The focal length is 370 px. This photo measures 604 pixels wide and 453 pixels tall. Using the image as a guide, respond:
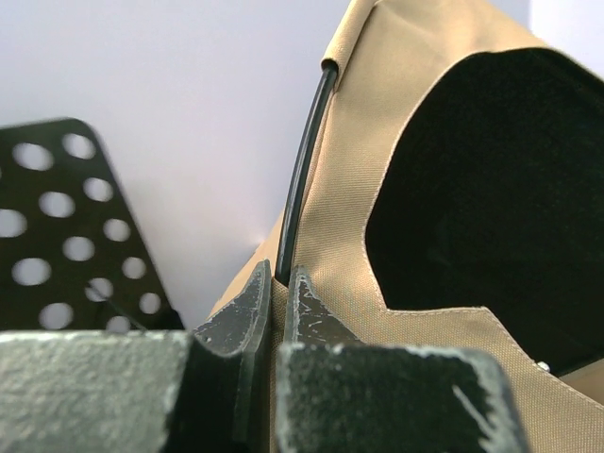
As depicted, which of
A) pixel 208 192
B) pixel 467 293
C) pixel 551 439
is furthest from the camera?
pixel 208 192

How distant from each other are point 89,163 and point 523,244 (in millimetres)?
383

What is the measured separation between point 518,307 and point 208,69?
400 mm

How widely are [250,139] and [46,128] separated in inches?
9.19

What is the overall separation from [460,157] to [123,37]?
1.158 feet

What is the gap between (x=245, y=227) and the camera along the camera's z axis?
530 mm

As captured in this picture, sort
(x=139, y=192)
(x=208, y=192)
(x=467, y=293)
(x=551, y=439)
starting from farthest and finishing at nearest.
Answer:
1. (x=208, y=192)
2. (x=139, y=192)
3. (x=467, y=293)
4. (x=551, y=439)

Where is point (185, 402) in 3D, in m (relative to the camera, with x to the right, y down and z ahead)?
(-0.012, 0.017, 0.037)

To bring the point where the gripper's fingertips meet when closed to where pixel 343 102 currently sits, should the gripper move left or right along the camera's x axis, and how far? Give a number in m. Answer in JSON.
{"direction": "right", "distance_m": 0.024}

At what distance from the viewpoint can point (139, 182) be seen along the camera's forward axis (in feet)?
1.404

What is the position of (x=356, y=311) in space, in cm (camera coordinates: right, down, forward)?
(2.2, 3.3, 14.7)

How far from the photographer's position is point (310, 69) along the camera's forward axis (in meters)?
0.503

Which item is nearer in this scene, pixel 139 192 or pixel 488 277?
pixel 488 277

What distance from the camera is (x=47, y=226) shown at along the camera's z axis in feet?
1.049

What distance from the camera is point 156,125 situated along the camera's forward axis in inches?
16.69

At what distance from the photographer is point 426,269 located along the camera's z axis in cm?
24.7

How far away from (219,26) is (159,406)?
47.8cm

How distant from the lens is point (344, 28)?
153mm

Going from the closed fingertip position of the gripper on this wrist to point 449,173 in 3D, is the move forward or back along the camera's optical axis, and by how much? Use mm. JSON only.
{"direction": "forward", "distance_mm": 93}

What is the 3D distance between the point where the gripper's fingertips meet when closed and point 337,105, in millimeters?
72

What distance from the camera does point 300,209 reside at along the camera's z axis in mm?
140

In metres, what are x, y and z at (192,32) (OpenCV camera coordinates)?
(-0.123, -0.222, 0.414)

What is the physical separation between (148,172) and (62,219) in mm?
123

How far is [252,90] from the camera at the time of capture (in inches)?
18.71

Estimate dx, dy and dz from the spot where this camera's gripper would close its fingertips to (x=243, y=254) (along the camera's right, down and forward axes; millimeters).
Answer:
(-77, 19, 386)

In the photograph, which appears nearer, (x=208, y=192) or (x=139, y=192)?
(x=139, y=192)

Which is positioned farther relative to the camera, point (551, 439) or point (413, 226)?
point (413, 226)
